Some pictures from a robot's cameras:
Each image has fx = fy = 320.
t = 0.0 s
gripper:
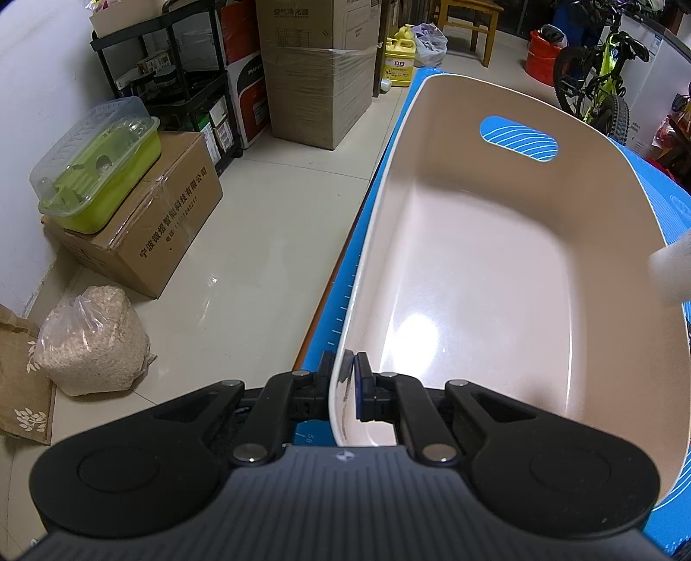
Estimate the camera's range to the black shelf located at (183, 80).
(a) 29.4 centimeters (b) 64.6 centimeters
(b) 64.6 centimeters

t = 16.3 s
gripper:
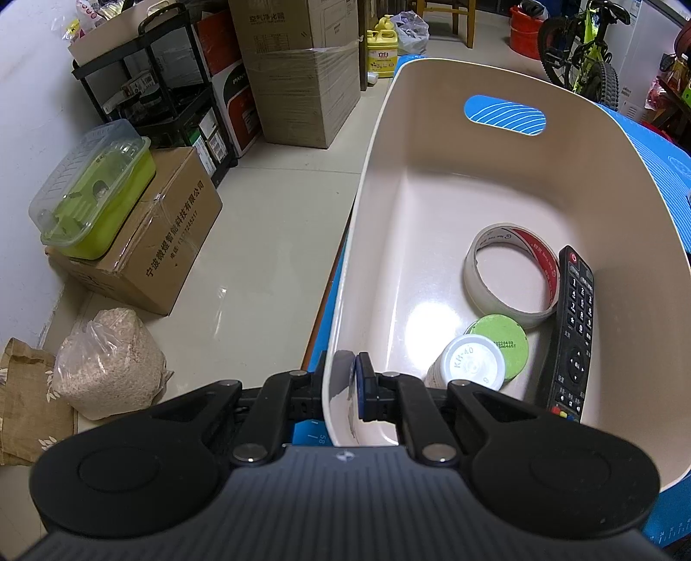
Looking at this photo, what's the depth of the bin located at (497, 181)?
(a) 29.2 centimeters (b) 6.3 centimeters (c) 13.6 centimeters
(a) 29.2 centimeters

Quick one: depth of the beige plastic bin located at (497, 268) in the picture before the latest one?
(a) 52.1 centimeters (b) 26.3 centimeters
(b) 26.3 centimeters

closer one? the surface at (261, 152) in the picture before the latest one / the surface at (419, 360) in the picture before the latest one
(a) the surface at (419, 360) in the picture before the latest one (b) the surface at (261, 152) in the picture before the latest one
(a) the surface at (419, 360) in the picture before the latest one

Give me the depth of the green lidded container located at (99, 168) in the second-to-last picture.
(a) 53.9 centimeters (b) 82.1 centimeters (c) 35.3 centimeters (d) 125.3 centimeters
(a) 53.9 centimeters

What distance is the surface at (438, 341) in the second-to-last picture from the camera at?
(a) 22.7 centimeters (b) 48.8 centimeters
(a) 22.7 centimeters

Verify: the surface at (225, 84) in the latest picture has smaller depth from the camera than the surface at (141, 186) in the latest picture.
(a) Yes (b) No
(b) No

